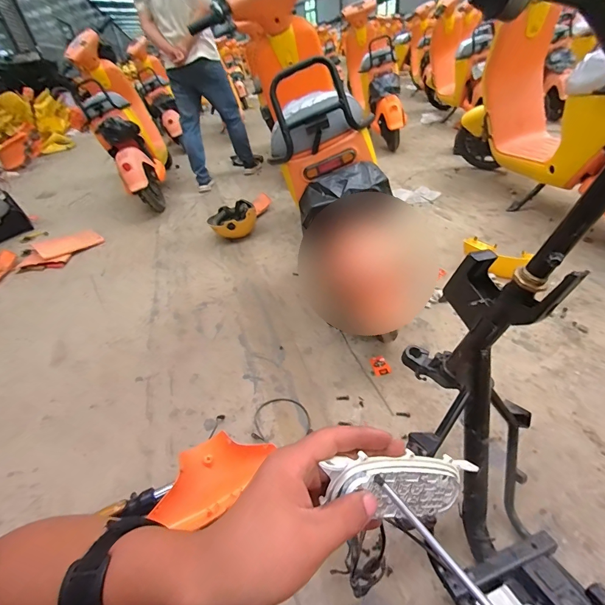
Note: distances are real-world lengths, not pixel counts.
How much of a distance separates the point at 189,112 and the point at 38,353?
1849 mm

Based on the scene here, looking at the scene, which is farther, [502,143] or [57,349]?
[502,143]

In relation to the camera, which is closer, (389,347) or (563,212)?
(389,347)

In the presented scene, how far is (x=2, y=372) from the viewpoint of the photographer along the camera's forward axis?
1.211 metres

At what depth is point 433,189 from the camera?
7.209ft

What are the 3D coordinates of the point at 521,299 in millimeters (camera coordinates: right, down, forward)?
(305, -5, 475)

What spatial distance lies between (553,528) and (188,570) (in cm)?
82.6

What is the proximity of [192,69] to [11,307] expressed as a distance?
1719 mm

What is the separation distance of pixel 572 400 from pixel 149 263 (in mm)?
1792

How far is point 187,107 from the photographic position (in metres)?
2.314

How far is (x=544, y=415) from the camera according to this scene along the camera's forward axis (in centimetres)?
91.2

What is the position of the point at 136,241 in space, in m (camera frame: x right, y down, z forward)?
(-0.948, -0.350, 1.947)

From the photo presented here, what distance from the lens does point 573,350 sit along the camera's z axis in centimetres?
107.4

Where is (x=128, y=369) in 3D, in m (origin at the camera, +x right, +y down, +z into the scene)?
(-0.597, 0.230, 1.166)

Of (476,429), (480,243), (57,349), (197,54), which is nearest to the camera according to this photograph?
(476,429)

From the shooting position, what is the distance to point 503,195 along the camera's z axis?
78.51 inches

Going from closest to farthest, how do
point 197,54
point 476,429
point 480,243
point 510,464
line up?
1. point 476,429
2. point 510,464
3. point 480,243
4. point 197,54

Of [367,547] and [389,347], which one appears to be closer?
[367,547]

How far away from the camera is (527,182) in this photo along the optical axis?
2105 mm

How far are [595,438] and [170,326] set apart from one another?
1351 mm

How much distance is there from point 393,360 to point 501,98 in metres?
1.653

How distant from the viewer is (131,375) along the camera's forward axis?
1.148m

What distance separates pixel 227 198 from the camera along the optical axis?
2.448m
